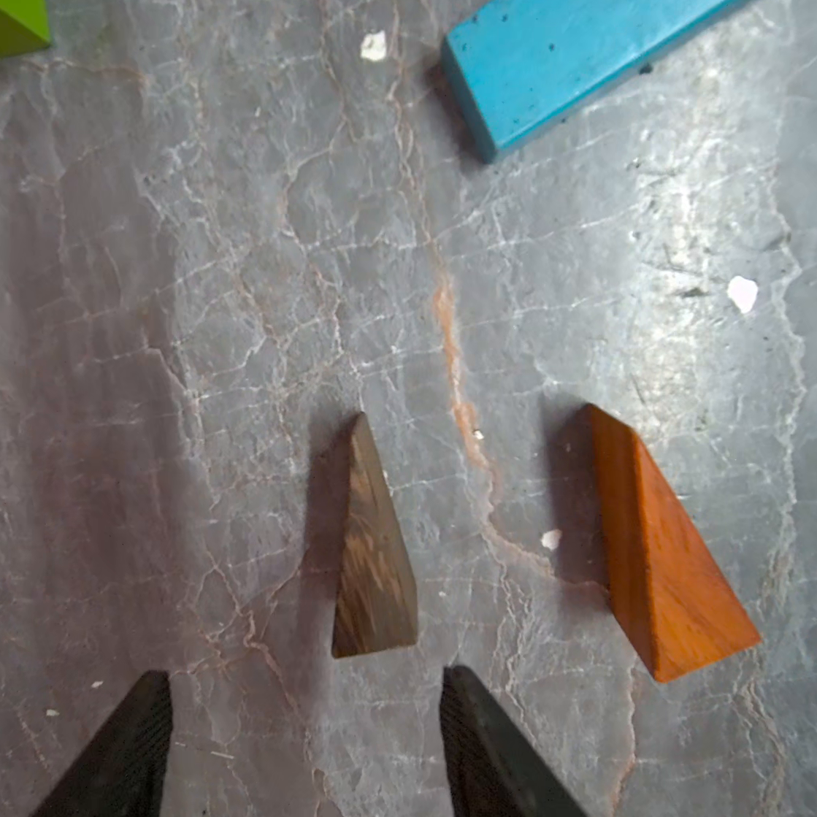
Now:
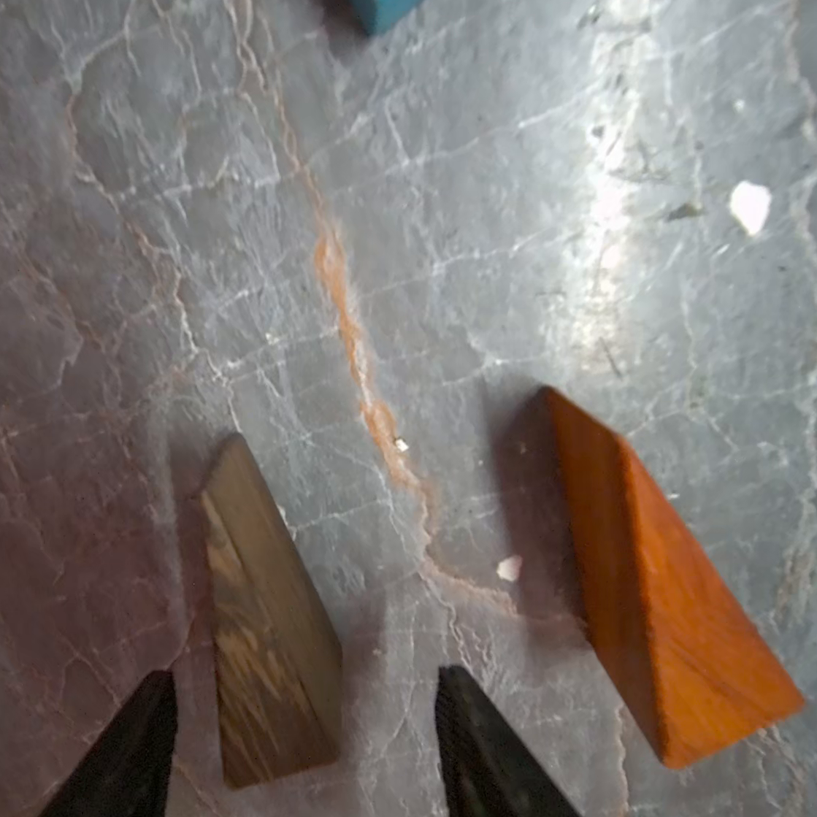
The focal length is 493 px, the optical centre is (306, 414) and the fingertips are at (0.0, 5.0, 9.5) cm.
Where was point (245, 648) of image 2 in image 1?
[364, 548]
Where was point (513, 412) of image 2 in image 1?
[563, 420]
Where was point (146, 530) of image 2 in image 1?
[284, 477]
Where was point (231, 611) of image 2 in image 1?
[359, 519]
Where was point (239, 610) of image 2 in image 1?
[364, 519]
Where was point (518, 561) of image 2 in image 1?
[558, 534]
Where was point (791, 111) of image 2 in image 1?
[772, 234]
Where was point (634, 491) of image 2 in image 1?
[640, 465]
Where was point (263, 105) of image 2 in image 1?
[411, 199]
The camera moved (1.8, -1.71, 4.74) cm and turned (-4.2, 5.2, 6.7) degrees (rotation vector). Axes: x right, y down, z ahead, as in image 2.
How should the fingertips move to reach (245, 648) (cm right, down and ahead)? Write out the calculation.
In image 1: (364, 548)
Lens distortion: small
Corrected for the turn = (364, 548) rotated by (4.2, -5.2, -6.7) degrees = (331, 504)
Disparity in y = 504 - 648 = -144 px
Pixels from centre = 504 - 414 = 90 px
Depth = (focal length * move down - pixels from centre * move ahead) / disparity = (493 * (-1.71) - 90 * 4.74) / (-144) = (-843.03 - 426.6) / (-144) = -1269.63 / (-144) = 8.8 cm
Right of the camera ≈ -1.1 cm
Down from the camera ≈ 3.9 cm
From the fingertips = (right, down, depth) - fingertips = (-1.1, 3.9, 8.8) - (0.0, 5.0, 9.5) = (-1.1, -1.1, -0.7) cm
Would closing now pinch that exact spot? maybe
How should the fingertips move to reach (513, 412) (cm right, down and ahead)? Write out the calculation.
In image 1: (563, 420)
Lens distortion: small
Corrected for the turn = (563, 420) rotated by (4.2, -5.2, -6.7) degrees = (506, 358)
Disparity in y = 358 - 412 = -54 px
Pixels from centre = 358 - 414 = -56 px
Depth = (focal length * move down - pixels from centre * move ahead) / disparity = (493 * (-1.71) - (-56) * 4.74) / (-54) = (-843.03 - (-265.44)) / (-54) = -577.59 / (-54) = 10.7 cm
Right of the camera = (x - centre x) * depth / focal length = (513 - 306) * 10.7 / 493 = 4.5 cm
Down from the camera = (y - centre y) * depth / focal length = (412 - 414) * 10.7 / 493 = 0.0 cm
From the fingertips = (right, down, depth) - fingertips = (4.5, 0.0, 10.7) - (0.0, 5.0, 9.5) = (4.5, -5.0, 1.2) cm
Would closing now pinch that exact spot? no
